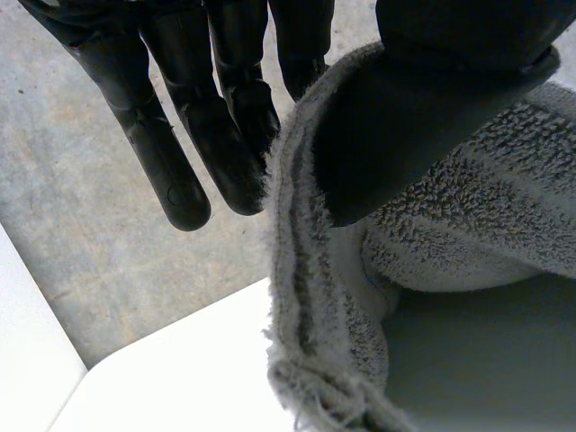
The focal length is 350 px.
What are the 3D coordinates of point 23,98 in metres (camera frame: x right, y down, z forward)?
(-0.436, -0.198, 0.575)

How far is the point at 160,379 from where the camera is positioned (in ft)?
1.498

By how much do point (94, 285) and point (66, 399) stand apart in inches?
7.17

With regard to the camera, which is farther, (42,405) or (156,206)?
(156,206)

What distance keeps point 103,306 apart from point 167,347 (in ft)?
0.558

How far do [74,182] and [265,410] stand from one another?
51.1 cm

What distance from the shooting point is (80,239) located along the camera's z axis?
2.013ft

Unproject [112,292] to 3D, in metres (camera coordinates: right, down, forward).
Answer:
(-0.317, 0.133, 0.633)

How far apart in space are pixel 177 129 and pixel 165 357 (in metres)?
0.383

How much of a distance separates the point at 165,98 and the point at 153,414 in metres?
0.491

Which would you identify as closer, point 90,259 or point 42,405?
point 42,405

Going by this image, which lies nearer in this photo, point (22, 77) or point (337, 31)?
point (22, 77)

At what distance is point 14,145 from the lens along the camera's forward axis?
1.897 ft

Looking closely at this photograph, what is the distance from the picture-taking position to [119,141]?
61.2 centimetres

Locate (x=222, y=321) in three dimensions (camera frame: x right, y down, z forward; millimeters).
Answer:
(-105, 163, 558)

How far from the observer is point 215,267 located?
67.1 cm

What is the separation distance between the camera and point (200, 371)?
43.1cm

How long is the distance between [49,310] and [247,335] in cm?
37.0

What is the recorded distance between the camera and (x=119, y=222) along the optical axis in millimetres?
625

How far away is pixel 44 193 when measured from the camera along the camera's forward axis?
0.594 metres

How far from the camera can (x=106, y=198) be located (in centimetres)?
61.6
